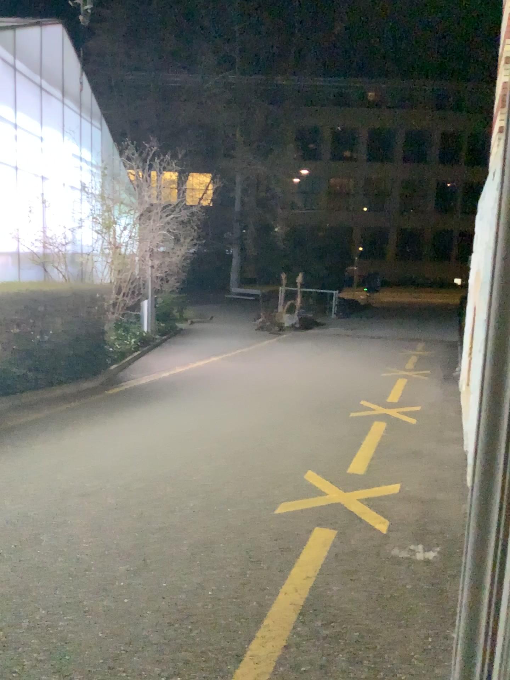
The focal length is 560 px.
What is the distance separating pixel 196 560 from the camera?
11.1 feet

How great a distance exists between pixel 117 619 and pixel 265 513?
4.91ft

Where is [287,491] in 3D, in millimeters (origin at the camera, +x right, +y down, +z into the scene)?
(260, 1253, 4441)

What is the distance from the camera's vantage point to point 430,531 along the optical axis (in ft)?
12.4

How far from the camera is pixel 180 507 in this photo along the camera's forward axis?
4.12 m

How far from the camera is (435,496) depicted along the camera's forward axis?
4.35 meters

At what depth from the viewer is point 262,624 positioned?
2.78 m

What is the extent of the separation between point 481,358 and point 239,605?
8.17 ft

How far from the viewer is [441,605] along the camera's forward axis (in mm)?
2957

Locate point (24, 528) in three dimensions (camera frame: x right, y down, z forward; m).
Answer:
(-1.52, 1.29, 3.71)

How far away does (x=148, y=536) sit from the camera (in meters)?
3.65

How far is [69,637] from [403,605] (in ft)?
5.49

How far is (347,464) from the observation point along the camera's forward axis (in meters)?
4.99

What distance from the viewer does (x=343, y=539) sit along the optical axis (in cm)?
366

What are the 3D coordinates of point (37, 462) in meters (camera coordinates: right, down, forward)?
(-1.91, 1.14, 4.95)
